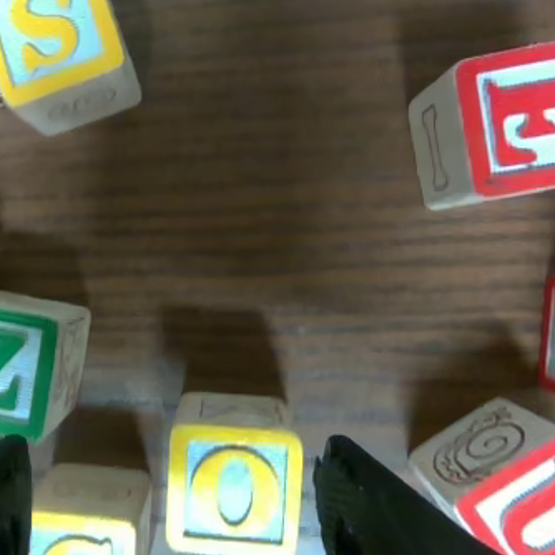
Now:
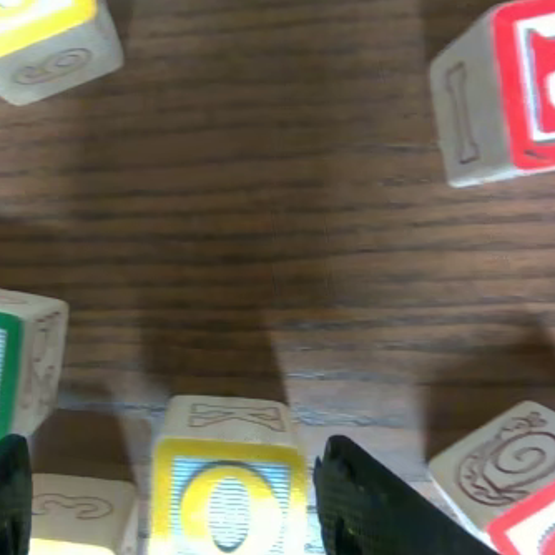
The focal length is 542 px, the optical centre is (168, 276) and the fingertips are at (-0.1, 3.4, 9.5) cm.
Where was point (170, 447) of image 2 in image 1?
[184, 433]
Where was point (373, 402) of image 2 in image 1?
[362, 400]
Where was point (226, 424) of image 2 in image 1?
[232, 415]
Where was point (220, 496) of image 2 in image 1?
[226, 476]
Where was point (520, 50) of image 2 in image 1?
[479, 97]
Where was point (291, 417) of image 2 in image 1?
[289, 412]
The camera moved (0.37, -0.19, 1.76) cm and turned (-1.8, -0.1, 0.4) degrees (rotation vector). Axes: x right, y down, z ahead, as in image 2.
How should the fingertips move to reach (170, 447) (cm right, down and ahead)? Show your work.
In image 1: (184, 433)
Lens distortion: small
With the camera's turn undone = (184, 433) rotated by (1.8, 0.1, -0.4) degrees = (186, 415)
Parallax in y = 415 − 447 = -32 px
Pixels from centre = 415 − 276 = 139 px
Depth = (focal length × move down − pixels from centre × move ahead) ÷ parallax = (542 × (-0.19) − 139 × 1.76) ÷ (-32) = (-102.98 − 244.64) ÷ (-32) = -347.62 ÷ (-32) = 10.9 cm
Right of the camera = (x − centre x) × depth ÷ focal length = (170 − 168) × 10.9 ÷ 542 = 0.0 cm
Down from the camera = (y − centre y) × depth ÷ focal length = (447 − 276) × 10.9 ÷ 542 = 3.4 cm
From the fingertips = (right, down, depth) − fingertips = (0.0, 3.4, 10.9) − (-0.1, 3.4, 9.5) = (0.1, 0.0, 1.4) cm
Between the fingers? maybe
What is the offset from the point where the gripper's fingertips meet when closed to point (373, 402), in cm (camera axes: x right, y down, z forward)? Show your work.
In image 1: (362, 400)
Lens distortion: small
With the camera's turn undone = (362, 400) rotated by (1.8, 0.1, -0.4) degrees = (363, 381)
Parallax in y = 381 − 402 = -21 px
Pixels from centre = 381 − 276 = 105 px
Depth = (focal length × move down − pixels from centre × move ahead) ÷ parallax = (542 × (-0.19) − 105 × 1.76) ÷ (-21) = (-102.98 − 184.8) ÷ (-21) = -287.78 ÷ (-21) = 13.7 cm
Right of the camera = (x − centre x) × depth ÷ focal length = (373 − 168) × 13.7 ÷ 542 = 5.2 cm
Down from the camera = (y − centre y) × depth ÷ focal length = (402 − 276) × 13.7 ÷ 542 = 3.2 cm
From the fingertips = (right, down, depth) − fingertips = (5.2, 3.2, 13.7) − (-0.1, 3.4, 9.5) = (5.3, -0.2, 4.2) cm
Between the fingers? no
